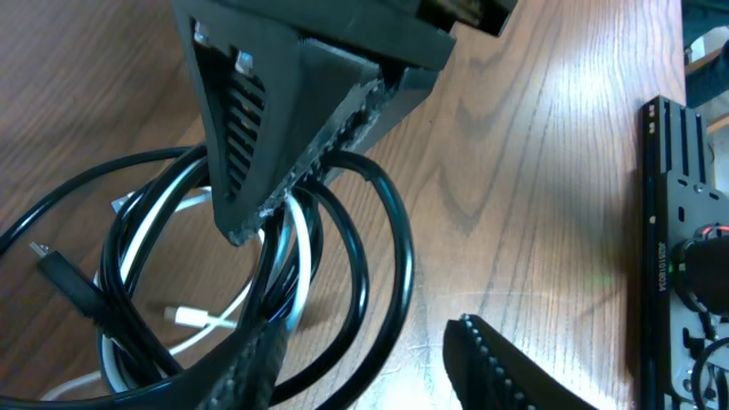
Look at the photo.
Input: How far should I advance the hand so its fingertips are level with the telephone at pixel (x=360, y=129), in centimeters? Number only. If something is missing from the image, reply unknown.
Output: unknown
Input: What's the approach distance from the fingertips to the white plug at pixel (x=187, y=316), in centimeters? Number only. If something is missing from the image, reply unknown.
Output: 10.9
